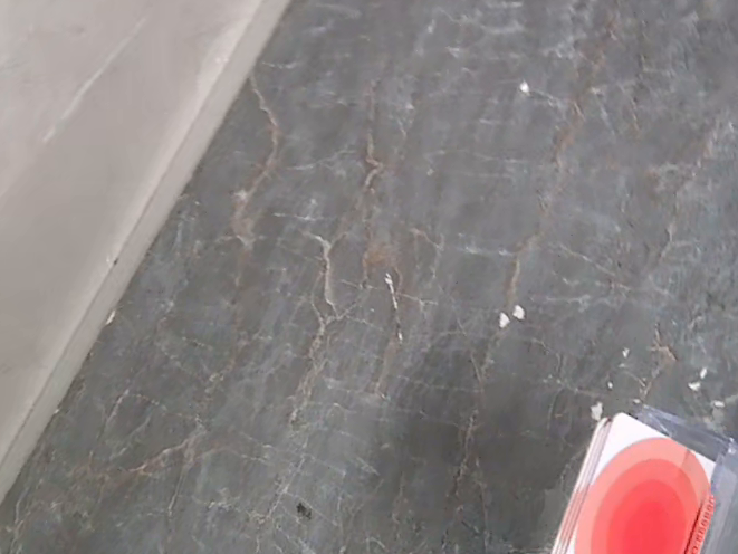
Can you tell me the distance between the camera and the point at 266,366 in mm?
396

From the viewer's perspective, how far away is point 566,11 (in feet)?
1.283

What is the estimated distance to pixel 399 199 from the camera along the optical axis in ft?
1.296

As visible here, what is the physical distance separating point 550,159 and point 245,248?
0.546 feet

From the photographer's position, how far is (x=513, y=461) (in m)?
0.340

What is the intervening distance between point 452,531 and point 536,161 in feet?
0.543

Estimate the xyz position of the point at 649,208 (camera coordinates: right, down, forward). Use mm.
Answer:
(118, -28, 351)

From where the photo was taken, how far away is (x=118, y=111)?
43.1cm

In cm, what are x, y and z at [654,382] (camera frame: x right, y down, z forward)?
(11.4, 4.0, 33.1)

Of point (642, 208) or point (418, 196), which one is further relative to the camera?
point (418, 196)

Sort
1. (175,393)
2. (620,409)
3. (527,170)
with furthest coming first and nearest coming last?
(175,393)
(527,170)
(620,409)

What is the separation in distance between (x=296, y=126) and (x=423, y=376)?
157 mm

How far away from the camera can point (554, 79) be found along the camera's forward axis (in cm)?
38.3

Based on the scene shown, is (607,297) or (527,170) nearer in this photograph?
(607,297)

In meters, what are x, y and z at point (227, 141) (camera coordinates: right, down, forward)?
(-0.088, -0.077, 0.448)

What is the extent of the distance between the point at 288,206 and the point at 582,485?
24.2 centimetres

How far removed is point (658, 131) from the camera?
0.359 m

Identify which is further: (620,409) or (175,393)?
(175,393)

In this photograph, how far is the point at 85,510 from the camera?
16.20 inches

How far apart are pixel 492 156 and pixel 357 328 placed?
0.339 ft

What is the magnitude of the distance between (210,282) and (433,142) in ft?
0.469

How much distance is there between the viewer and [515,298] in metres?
0.360

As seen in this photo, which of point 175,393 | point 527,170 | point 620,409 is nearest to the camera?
point 620,409
